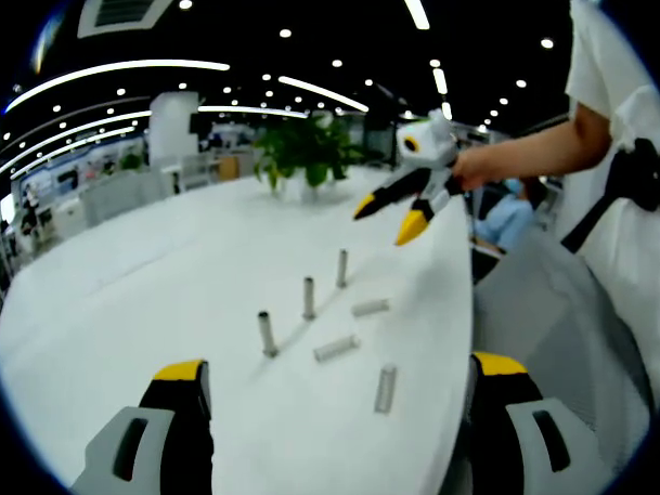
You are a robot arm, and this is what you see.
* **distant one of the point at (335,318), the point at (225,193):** The point at (225,193)
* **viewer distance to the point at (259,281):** 35.2 cm
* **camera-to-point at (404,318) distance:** 28.6 cm
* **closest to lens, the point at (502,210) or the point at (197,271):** The point at (197,271)
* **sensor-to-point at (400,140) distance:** 29.9 cm
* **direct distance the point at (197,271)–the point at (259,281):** 12.5 cm
